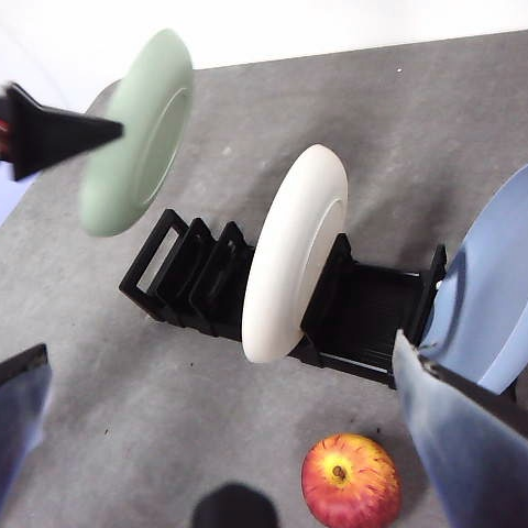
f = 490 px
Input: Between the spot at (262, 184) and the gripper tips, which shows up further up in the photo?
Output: the spot at (262, 184)
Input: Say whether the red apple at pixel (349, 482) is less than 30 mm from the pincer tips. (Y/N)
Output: N
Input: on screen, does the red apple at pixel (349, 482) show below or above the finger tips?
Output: below
